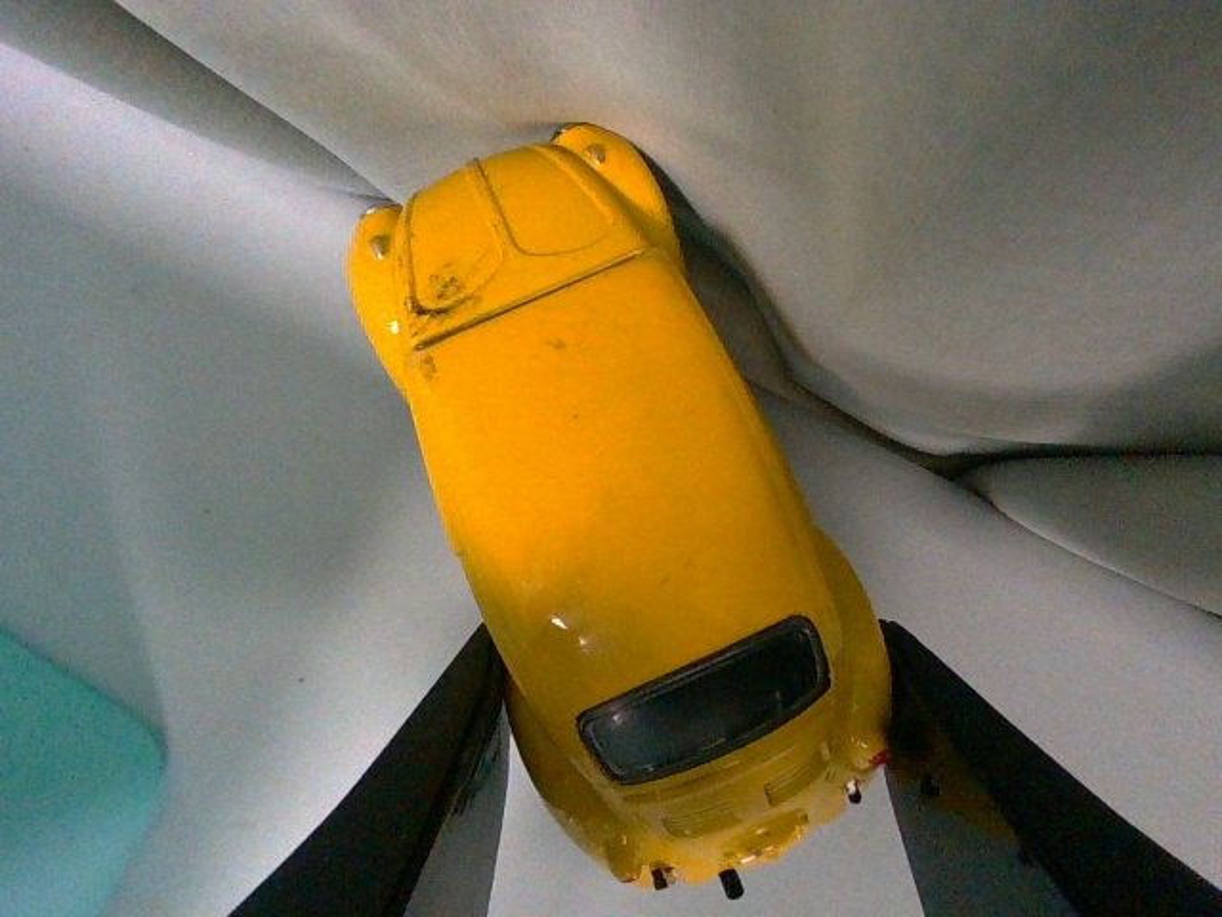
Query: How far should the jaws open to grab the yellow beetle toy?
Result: 1.3 inches
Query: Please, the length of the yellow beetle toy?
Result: 3.3 inches
